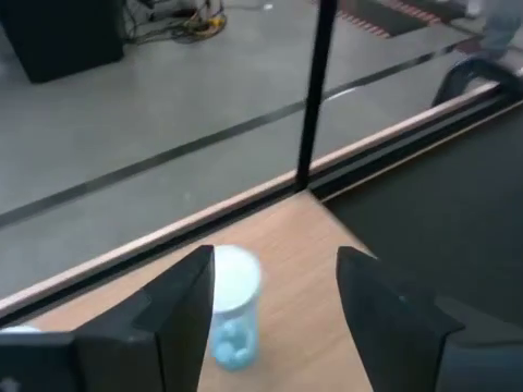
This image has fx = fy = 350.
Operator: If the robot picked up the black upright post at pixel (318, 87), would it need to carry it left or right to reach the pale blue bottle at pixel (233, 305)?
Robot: Left.
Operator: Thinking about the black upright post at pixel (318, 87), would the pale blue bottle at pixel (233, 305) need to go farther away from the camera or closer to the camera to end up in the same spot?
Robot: Farther.
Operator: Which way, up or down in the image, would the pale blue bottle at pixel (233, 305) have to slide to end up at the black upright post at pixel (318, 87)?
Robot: Up.
